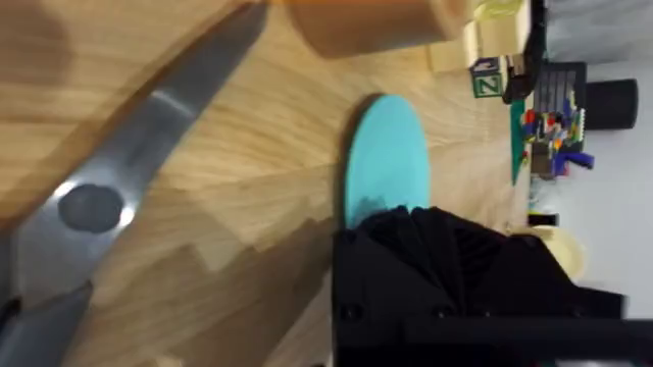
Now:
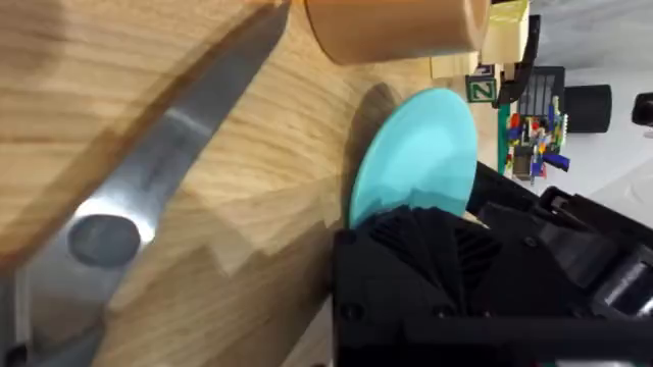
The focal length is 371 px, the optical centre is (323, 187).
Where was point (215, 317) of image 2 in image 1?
[206, 292]
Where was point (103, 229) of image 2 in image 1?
[90, 198]
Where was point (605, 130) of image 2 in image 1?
[631, 127]
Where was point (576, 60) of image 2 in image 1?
[598, 55]
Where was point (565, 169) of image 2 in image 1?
[590, 168]
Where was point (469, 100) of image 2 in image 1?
[476, 95]
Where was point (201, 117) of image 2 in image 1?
[185, 101]
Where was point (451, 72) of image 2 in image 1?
[450, 66]
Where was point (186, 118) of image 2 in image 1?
[167, 103]
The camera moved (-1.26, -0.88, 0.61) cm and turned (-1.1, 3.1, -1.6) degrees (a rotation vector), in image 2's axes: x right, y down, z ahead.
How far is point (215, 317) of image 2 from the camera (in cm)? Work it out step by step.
In image 1: (206, 292)
Lens distortion: small
Corrected for the turn = (206, 292) rotated by (1.1, -3.1, 1.6) degrees = (181, 283)
Parallax in x = 181 - 215 = -34 px
Pixels from centre = 181 - 323 = -142 px
Depth = (focal length · move right - pixels from centre · move ahead) / parallax = (371 · (-1.26) - (-142) · 0.61) / (-34) = (-467.46 - (-86.62)) / (-34) = -380.84 / (-34) = 11.2 cm
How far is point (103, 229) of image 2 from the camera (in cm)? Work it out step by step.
In image 1: (90, 198)
Lens distortion: small
Corrected for the turn = (90, 198) rotated by (1.1, -3.1, 1.6) degrees = (61, 184)
Parallax in y = 184 - 229 = -45 px
Pixels from centre = 184 - 187 = -3 px
Depth = (focal length · move down - pixels from centre · move ahead) / parallax = (371 · (-0.88) - (-3) · 0.61) / (-45) = (-326.48 - (-1.83)) / (-45) = -324.65 / (-45) = 7.2 cm
